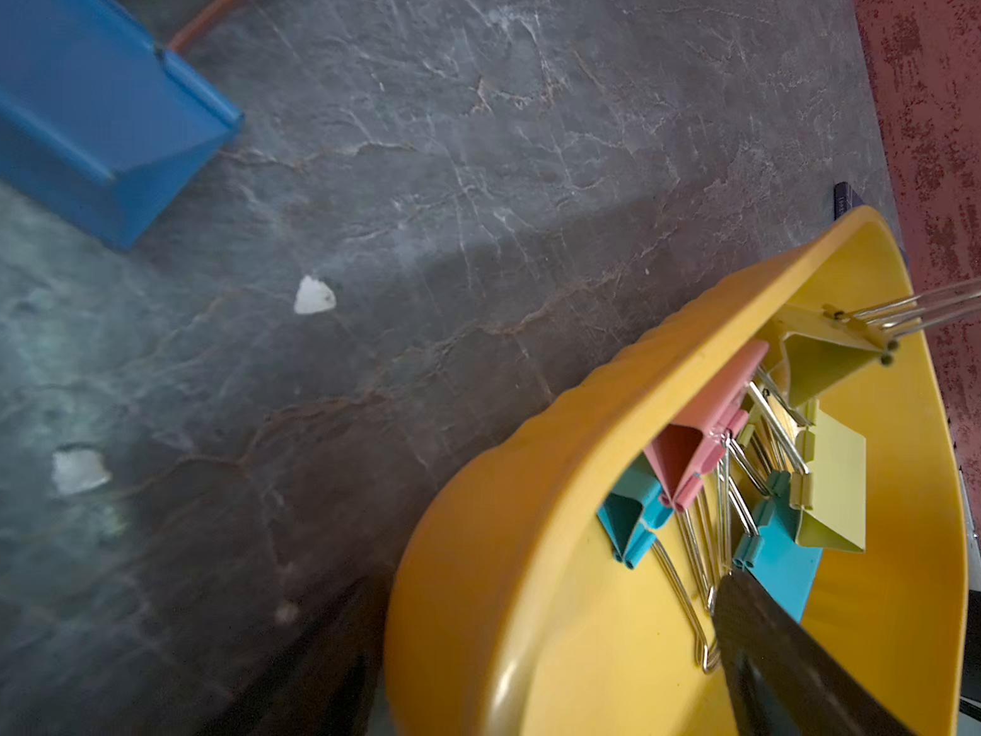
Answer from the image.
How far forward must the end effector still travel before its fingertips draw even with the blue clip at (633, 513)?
~35mm
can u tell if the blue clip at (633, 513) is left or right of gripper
right
